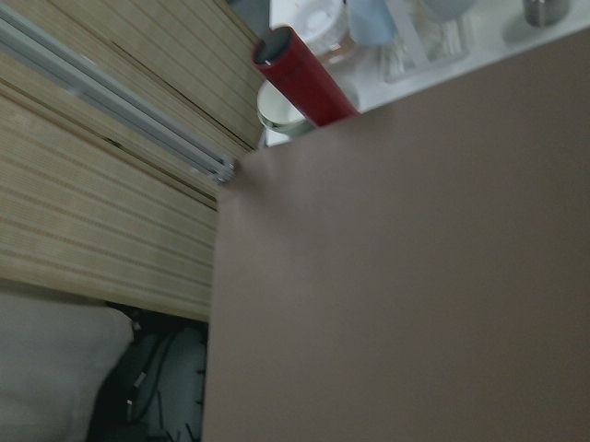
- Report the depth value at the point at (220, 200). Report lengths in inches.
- I'd estimate 24.8 inches.
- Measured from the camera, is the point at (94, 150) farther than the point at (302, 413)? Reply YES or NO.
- YES.
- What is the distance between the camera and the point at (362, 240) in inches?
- That's 18.7 inches.
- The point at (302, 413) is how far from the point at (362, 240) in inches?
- roughly 7.6 inches
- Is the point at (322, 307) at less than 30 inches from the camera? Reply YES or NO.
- YES.
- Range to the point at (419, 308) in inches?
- Approximately 16.4 inches.
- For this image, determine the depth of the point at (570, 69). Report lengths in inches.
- Around 16.5 inches.
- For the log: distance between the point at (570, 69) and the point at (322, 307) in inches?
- Close to 13.7 inches.
